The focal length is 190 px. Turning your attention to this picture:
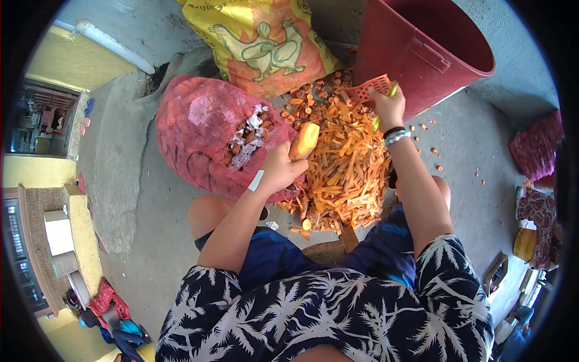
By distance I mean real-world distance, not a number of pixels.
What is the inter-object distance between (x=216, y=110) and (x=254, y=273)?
570mm

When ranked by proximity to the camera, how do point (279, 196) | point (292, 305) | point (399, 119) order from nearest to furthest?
1. point (292, 305)
2. point (399, 119)
3. point (279, 196)

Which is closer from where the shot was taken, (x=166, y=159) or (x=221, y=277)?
(x=221, y=277)

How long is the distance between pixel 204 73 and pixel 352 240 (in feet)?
3.793

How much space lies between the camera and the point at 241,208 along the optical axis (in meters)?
0.296

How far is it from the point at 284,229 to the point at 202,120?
0.563m

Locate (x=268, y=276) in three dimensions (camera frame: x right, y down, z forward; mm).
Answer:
(-38, 192, 349)

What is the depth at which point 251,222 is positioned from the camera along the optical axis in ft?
1.004

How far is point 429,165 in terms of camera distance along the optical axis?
2.242 feet

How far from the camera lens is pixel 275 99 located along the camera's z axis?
0.801 meters

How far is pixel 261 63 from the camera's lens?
54.0 centimetres

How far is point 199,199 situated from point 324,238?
560 millimetres

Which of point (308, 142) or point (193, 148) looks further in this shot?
point (193, 148)

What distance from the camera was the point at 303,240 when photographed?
79.0 cm

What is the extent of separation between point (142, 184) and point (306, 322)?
4.205 ft

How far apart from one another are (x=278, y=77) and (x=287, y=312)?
699 millimetres

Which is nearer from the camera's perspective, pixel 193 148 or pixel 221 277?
pixel 221 277

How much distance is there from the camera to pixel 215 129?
0.623 m

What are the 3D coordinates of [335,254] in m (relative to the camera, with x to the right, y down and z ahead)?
(0.134, 0.195, 0.473)

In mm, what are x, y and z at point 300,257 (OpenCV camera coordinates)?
(34, 179, 430)

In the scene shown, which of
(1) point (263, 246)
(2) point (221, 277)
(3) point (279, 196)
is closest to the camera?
(2) point (221, 277)

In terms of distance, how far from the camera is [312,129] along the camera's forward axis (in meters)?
0.323

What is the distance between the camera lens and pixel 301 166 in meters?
0.309
